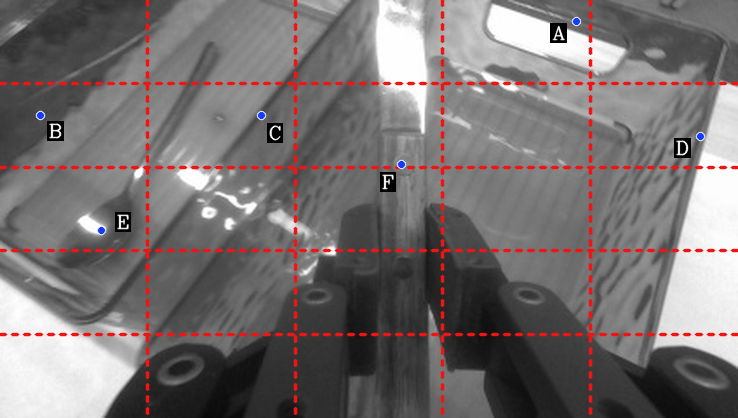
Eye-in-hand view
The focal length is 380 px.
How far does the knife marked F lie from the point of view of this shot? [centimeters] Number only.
8.6

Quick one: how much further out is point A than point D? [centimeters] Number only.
5.3

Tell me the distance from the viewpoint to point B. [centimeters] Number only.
22.9

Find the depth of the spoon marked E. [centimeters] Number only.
22.3

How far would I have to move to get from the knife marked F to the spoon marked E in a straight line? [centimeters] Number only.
21.6

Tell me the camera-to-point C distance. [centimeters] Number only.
17.4

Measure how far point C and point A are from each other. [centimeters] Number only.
18.8

